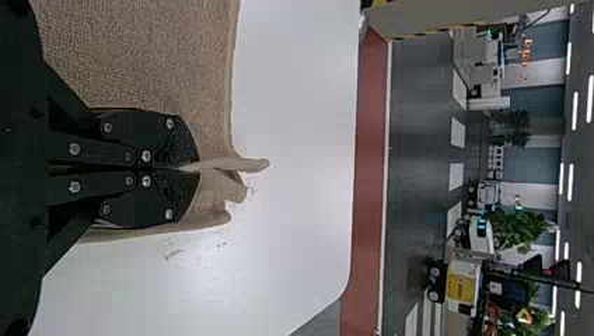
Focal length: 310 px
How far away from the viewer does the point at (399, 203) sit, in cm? about 355 cm
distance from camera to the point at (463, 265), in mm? about 4613 mm
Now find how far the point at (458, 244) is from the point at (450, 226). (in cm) about 58 cm
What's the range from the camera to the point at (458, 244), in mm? about 6503 mm
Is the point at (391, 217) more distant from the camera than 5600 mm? no
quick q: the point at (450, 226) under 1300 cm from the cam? yes
